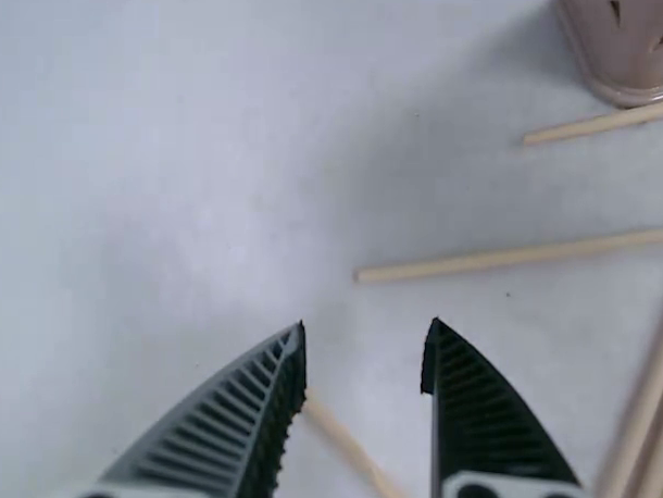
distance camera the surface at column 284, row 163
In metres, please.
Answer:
about 0.191 m
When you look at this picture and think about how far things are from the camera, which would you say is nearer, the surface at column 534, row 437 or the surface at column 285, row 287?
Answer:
the surface at column 534, row 437
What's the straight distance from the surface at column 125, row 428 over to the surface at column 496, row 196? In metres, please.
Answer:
about 0.154 m
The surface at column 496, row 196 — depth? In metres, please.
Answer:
about 0.174 m
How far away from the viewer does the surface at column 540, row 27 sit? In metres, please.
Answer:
about 0.188 m
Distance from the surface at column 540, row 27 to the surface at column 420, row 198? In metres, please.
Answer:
about 0.081 m
